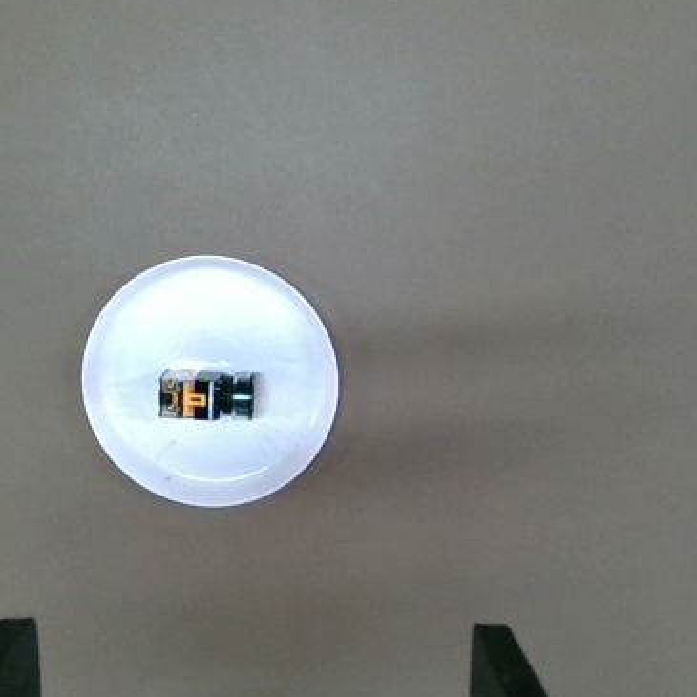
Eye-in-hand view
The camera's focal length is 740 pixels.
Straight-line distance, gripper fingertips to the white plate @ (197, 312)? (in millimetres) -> 391 millimetres
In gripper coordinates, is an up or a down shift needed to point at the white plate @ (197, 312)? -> up
